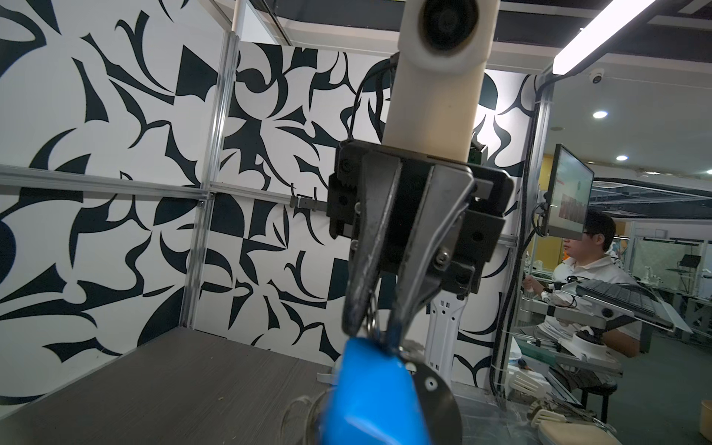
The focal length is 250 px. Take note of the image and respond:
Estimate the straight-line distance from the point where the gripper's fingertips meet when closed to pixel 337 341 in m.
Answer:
0.80

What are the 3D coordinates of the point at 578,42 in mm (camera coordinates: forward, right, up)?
(570, 490, 367)

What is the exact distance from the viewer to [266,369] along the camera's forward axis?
678 mm

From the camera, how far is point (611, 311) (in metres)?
0.64

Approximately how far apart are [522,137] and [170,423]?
3.547 ft

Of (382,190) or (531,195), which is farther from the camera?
(531,195)

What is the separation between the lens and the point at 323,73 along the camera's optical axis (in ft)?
2.75

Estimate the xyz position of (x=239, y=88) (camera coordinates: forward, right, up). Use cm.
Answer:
(87.2, -44.3, 41.0)

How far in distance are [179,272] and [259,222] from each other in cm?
29.5

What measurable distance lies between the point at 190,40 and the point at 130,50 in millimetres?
187

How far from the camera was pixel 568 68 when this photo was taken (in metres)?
0.61

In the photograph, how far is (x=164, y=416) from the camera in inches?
19.66

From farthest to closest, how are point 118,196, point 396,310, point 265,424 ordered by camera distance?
1. point 118,196
2. point 265,424
3. point 396,310

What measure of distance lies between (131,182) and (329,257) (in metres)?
0.55

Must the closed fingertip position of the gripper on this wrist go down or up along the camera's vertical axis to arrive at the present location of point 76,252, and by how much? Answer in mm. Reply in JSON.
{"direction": "down", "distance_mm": 31}

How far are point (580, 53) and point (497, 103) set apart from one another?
8.54 inches

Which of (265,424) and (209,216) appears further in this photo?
(209,216)

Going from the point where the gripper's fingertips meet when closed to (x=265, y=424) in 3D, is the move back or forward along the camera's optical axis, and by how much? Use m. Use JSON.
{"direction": "forward", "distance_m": 0.426}

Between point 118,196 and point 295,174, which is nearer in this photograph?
point 118,196

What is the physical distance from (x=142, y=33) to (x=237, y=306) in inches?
29.75

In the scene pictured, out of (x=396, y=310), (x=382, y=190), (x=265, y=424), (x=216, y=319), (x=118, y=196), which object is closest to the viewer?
(x=396, y=310)

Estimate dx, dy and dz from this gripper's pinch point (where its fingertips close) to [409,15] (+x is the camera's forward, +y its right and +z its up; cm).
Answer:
(0.7, 1.9, 12.6)

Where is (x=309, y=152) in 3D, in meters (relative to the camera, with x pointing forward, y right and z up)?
(0.834, -0.188, 0.188)

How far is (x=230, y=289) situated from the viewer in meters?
0.86

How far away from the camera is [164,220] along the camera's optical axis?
0.73 metres

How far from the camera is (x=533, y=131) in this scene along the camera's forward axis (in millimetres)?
731

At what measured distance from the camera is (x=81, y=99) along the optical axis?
504mm
